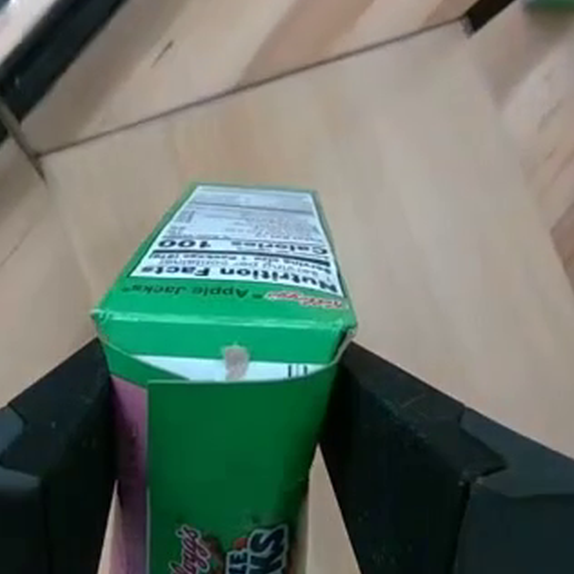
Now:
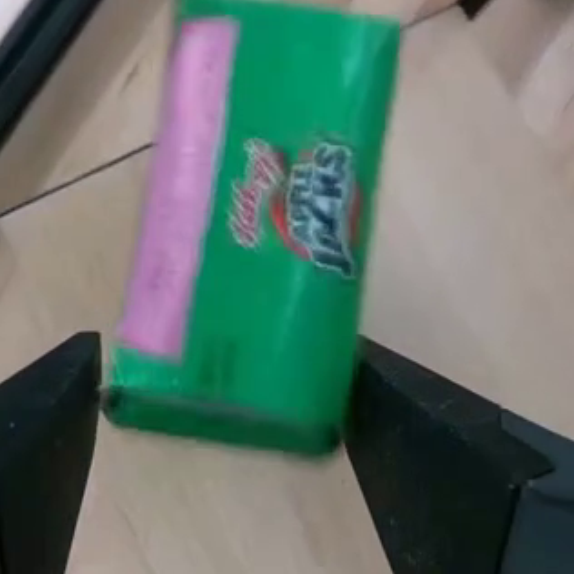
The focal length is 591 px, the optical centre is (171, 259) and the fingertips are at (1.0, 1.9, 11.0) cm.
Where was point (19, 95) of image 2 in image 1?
[71, 45]
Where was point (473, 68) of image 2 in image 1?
[467, 79]
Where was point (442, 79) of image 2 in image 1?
[441, 84]
